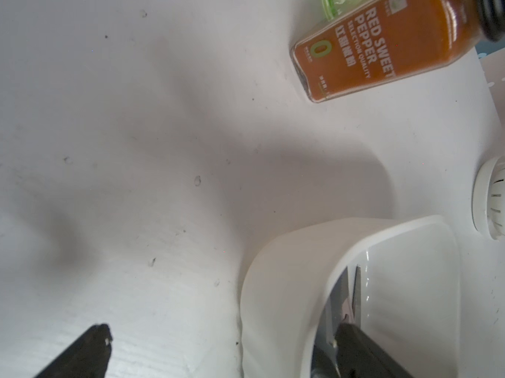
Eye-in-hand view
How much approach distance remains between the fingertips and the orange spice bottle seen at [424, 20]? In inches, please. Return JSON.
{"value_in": 2.8}
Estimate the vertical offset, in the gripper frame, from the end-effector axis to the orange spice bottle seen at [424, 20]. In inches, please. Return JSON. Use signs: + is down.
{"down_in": -4.0}
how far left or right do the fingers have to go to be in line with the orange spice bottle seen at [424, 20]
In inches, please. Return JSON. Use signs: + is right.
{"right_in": 3.6}
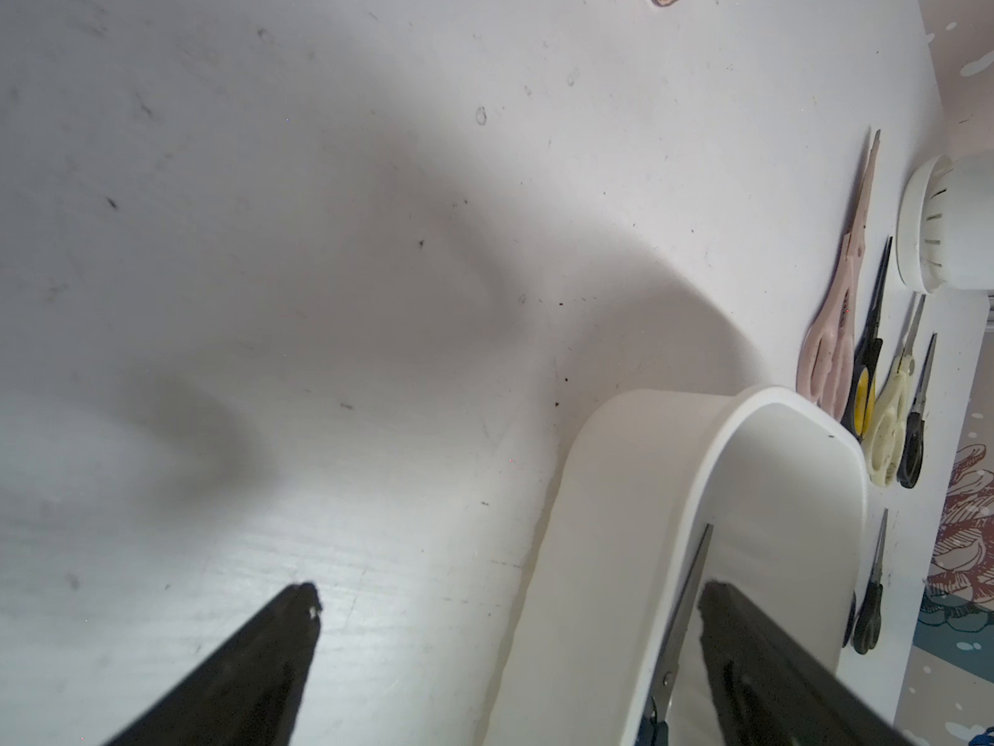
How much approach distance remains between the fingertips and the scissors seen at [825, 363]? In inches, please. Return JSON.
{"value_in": 8.3}
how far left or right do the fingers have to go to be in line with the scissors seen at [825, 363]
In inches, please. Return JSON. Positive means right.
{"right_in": 9.0}
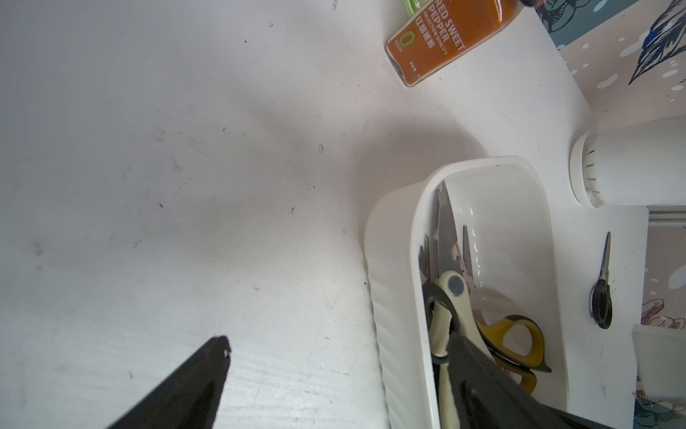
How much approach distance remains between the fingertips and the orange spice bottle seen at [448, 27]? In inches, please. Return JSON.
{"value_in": 5.4}
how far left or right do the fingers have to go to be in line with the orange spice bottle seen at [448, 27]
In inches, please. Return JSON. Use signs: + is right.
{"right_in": 3.0}
